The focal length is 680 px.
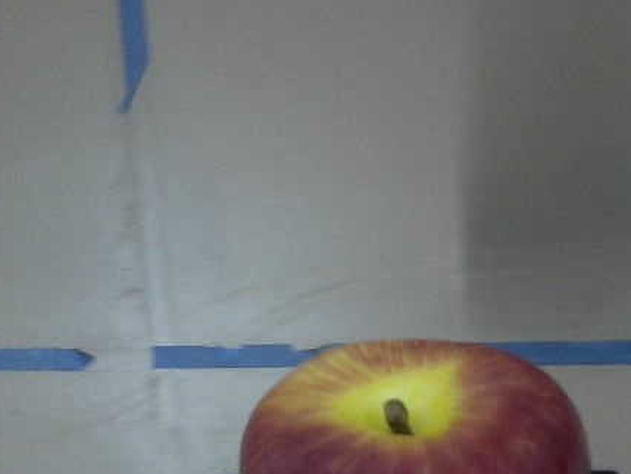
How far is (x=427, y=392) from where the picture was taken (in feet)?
0.466

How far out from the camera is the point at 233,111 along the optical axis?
0.255 meters

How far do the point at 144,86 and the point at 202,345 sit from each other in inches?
4.02

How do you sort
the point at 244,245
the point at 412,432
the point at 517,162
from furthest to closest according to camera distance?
1. the point at 244,245
2. the point at 517,162
3. the point at 412,432

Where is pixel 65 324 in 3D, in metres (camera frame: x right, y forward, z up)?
(-0.101, 0.283, -0.036)

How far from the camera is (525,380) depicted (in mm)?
143

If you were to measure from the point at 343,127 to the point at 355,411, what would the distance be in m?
0.134

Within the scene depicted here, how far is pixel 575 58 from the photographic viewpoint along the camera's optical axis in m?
0.233

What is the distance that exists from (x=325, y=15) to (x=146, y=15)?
6.5 cm

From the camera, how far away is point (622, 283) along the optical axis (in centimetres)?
24.6

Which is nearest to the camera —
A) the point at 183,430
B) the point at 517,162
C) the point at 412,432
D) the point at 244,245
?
the point at 412,432

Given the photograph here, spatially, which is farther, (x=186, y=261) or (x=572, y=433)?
(x=186, y=261)

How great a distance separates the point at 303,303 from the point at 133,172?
82 mm

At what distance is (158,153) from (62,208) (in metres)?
0.045

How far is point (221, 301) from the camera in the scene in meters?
0.271

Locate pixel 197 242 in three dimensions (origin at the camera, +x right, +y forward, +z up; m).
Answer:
(-0.045, 0.268, -0.002)

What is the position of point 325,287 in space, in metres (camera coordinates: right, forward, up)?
(0.004, 0.264, -0.020)

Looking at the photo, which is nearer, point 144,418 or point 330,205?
point 330,205

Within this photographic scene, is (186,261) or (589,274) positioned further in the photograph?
(186,261)

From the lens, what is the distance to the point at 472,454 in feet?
0.404

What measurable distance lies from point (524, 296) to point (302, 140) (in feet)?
0.333

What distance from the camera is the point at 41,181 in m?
0.272

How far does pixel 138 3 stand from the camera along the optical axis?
0.827ft
